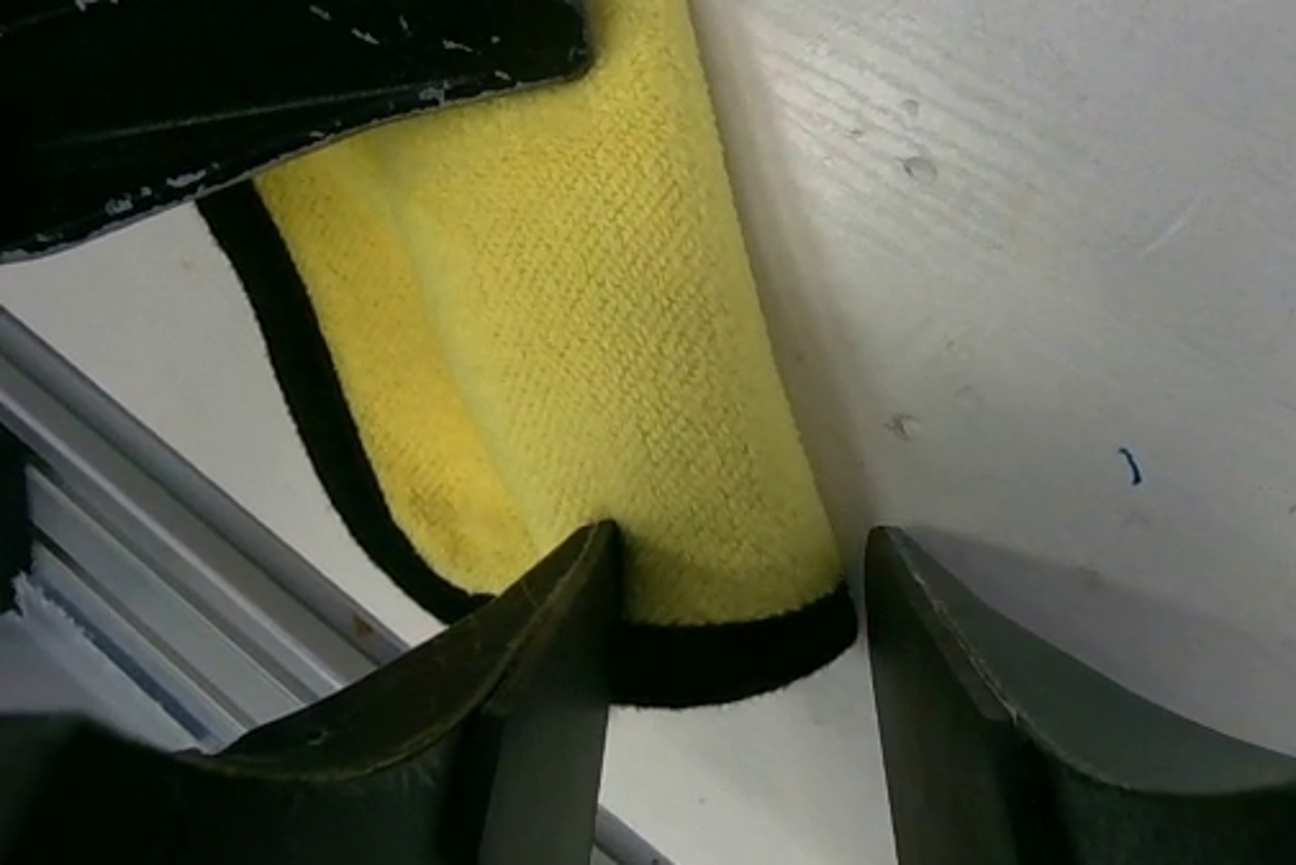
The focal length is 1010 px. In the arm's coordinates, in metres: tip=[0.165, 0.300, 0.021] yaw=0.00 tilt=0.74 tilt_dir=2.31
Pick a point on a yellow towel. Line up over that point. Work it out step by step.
Yellow towel: pixel (522, 265)
Going straight down, the gripper lands at: (742, 550)
Gap right in the picture: about -0.027 m
Gap up in the picture: about 0.042 m
Picture right, in the arm's axes = (cos(yaw), sin(yaw)) = (cos(0.00), sin(0.00)) = (1.000, 0.000)
Picture up, in the arm's axes = (-sin(yaw), cos(yaw)) = (0.000, 1.000)
Move = gap right * picture right + gap up * picture up = -0.027 * (1.000, 0.000) + 0.042 * (0.000, 1.000) = (-0.027, 0.042) m
Target = tip + move = (0.165, 0.300) + (-0.027, 0.042) = (0.138, 0.342) m
Distance to move = sqrt((-0.027)^2 + 0.042^2) = 0.050 m
Lined up before moving (within 0.02 m)? 0.050 >= 0.02, so no
